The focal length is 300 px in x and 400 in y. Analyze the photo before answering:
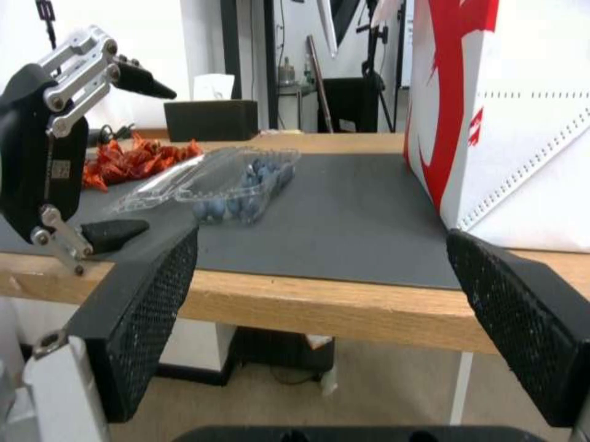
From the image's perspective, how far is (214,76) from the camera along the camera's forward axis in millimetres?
802

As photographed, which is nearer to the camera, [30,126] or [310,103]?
[30,126]

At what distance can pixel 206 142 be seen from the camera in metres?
0.774

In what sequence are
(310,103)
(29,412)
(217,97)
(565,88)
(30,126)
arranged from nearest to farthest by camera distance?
(29,412), (30,126), (565,88), (217,97), (310,103)

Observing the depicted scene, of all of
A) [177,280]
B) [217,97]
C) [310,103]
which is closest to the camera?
[177,280]

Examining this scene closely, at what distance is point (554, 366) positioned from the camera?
0.229 feet

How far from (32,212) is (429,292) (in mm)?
280

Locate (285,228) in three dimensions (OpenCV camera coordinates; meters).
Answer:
(-0.011, 0.003, 0.308)

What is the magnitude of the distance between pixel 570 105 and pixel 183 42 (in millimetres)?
878

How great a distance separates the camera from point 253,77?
124.0 centimetres

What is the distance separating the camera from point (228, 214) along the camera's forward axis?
1.079ft

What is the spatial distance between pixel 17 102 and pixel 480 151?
0.323 m

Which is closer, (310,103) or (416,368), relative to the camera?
(416,368)

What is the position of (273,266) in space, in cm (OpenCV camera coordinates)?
(-1.9, 2.6, 24.8)

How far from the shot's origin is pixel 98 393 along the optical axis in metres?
0.070

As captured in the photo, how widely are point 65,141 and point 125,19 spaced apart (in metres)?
0.823

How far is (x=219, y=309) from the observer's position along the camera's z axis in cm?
22.8

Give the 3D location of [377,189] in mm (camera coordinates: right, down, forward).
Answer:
(109, -35, 404)

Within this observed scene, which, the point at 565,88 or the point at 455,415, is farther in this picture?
the point at 455,415

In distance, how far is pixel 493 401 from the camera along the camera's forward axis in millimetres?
1086

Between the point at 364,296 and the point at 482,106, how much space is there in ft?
0.480

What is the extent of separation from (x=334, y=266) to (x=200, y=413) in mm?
1057

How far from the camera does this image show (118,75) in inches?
8.37
